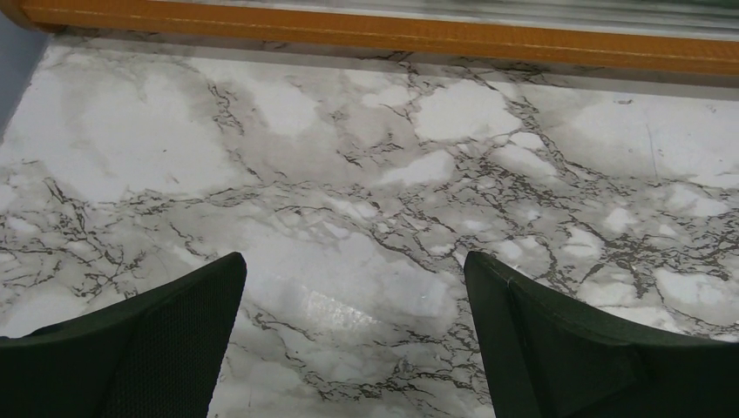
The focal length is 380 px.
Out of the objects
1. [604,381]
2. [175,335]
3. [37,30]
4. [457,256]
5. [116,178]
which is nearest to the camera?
[604,381]

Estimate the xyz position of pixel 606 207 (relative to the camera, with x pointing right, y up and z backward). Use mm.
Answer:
(121, 3, -193)

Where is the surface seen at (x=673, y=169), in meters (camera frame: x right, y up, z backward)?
(0.160, 0.024, -0.199)

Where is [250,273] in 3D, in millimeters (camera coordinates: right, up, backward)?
(-61, -30, -189)

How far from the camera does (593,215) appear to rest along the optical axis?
192 millimetres

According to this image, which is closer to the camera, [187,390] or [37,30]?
[187,390]

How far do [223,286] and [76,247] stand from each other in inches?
4.99

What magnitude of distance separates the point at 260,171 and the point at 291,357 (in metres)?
0.10

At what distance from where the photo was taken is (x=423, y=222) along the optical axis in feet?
0.64

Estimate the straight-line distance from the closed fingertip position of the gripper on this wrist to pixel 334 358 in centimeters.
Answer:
5.6

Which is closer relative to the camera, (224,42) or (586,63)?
(586,63)

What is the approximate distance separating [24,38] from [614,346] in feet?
1.14

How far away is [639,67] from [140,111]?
0.28m

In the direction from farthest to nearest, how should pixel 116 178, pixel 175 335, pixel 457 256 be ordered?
pixel 116 178 → pixel 457 256 → pixel 175 335

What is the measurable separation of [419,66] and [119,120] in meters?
0.18

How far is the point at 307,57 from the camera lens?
0.23 metres

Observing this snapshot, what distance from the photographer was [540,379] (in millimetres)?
87

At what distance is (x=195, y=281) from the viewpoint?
0.355 feet

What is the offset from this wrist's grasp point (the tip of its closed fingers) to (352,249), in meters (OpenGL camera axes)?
(-0.003, 0.000, -0.042)

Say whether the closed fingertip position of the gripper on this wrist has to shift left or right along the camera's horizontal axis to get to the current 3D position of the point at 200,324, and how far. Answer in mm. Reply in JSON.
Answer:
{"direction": "left", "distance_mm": 43}

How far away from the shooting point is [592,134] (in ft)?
0.68

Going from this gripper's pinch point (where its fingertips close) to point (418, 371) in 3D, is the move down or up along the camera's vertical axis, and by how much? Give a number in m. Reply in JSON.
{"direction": "down", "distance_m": 0.053}

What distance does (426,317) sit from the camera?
0.588 ft

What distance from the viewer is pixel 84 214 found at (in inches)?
7.96

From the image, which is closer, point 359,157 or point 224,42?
point 359,157

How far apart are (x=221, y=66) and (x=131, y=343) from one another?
0.648 feet

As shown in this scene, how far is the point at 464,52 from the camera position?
0.20 m
